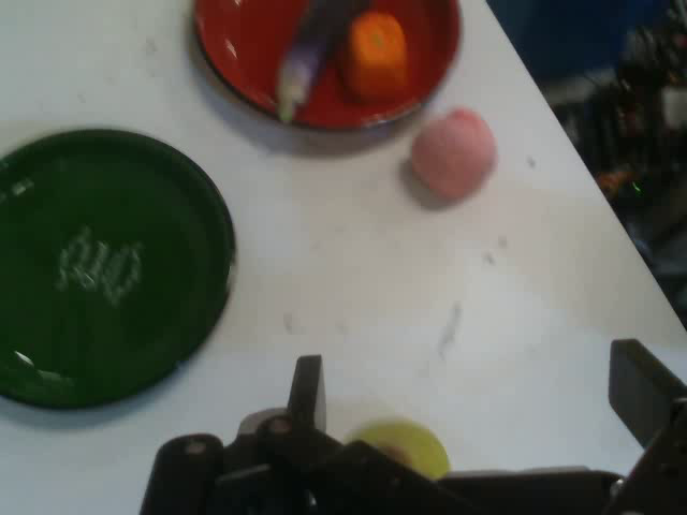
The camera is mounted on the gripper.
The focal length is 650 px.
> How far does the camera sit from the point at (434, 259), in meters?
I'd estimate 0.553 m.
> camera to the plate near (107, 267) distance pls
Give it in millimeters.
About 520 mm from the camera.
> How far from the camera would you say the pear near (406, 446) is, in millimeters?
I'd estimate 476 mm.
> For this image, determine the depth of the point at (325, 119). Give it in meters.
Depth: 0.572 m.
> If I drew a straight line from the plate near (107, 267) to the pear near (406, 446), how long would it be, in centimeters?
Looks like 27.1 cm.
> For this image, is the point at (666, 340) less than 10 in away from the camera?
no
